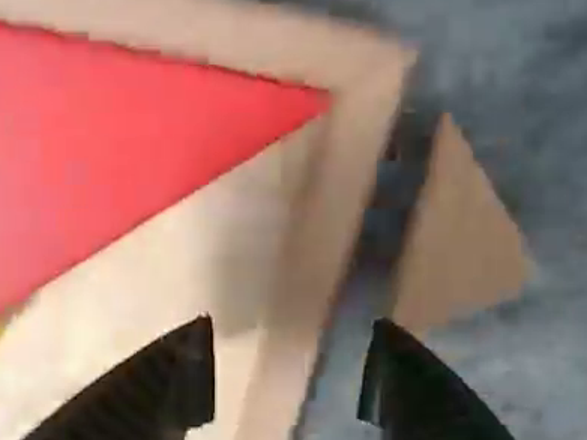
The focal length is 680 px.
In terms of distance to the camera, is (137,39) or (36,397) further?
(36,397)

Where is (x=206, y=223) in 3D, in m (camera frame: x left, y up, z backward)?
(0.017, -0.001, -0.132)

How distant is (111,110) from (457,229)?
0.215 ft

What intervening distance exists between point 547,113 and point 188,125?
6.3 centimetres

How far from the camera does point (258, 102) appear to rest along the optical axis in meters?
0.117

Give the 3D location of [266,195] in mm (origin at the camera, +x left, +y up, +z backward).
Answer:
(5, 5, -131)

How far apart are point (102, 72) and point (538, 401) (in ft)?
0.371

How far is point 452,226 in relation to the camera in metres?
0.127

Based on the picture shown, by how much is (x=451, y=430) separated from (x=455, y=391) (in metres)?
0.010

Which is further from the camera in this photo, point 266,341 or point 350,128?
point 266,341

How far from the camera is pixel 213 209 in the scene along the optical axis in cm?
13.1

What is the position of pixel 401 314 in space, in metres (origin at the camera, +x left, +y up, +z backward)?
(-0.021, -0.019, -0.135)

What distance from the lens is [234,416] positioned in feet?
0.495

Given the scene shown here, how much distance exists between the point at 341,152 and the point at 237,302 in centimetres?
4.0

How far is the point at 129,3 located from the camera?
4.28 inches

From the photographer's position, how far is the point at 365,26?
11.9 cm

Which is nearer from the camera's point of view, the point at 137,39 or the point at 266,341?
the point at 137,39

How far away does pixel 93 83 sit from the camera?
0.114 meters

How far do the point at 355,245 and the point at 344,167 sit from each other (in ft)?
0.069

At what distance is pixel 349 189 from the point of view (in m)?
0.123

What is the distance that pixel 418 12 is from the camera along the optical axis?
0.384 ft
